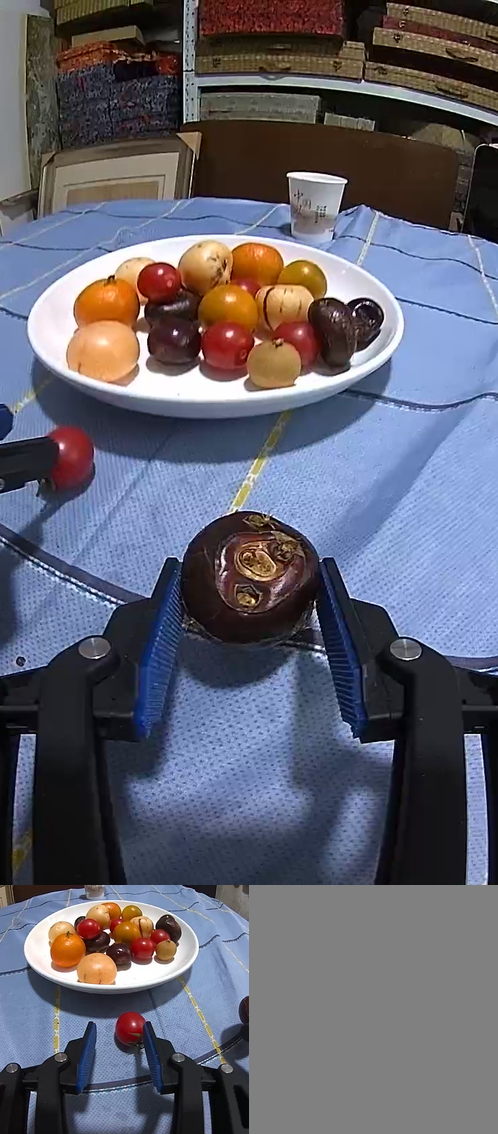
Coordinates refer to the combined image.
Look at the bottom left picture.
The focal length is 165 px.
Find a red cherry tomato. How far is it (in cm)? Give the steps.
Pixel: (130, 1031)
Opposite edges: (127, 1045), (132, 1011)
Span in pixels = sqrt((132 - 127)^2 + (1045 - 1011)^2) = 34 px
Physical span ≈ 3.0 cm
Distance = focal length * physical span / span in pixels = 165 * 3.0 / 34 = 14.6 cm
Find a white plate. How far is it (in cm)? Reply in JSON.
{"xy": [187, 949], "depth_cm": 21.5}
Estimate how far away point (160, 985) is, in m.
0.20
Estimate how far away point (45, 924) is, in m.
0.25
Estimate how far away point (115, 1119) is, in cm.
9.9
